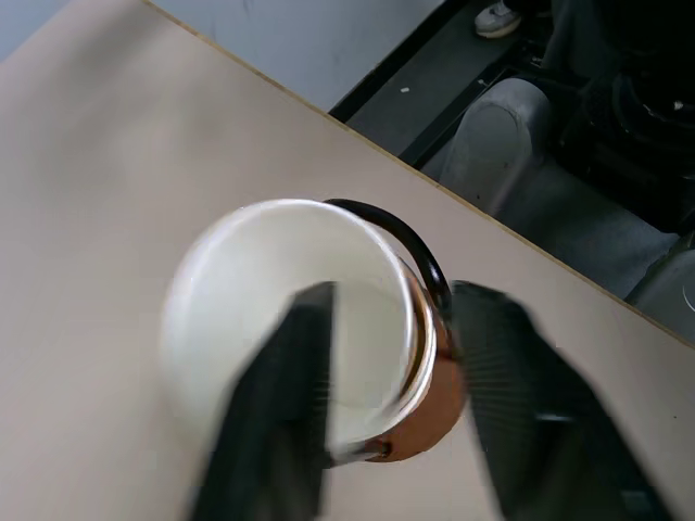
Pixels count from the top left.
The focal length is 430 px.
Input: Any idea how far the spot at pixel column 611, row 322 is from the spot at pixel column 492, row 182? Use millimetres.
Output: 243 millimetres.
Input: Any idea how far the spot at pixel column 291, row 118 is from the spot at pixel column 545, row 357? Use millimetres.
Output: 293 millimetres.
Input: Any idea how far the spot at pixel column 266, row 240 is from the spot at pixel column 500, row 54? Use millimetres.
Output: 1194 millimetres.
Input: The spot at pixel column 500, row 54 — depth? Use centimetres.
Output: 111.9 centimetres.
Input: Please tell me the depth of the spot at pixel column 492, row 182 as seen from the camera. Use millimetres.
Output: 436 millimetres.
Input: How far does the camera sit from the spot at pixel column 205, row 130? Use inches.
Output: 13.6 inches.
